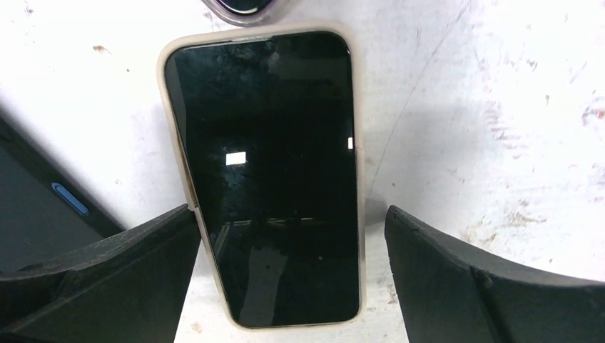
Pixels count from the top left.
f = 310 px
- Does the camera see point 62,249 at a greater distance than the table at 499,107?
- Yep.
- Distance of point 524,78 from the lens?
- ~0.12 m.
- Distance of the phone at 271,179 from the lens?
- ~0.13 m.
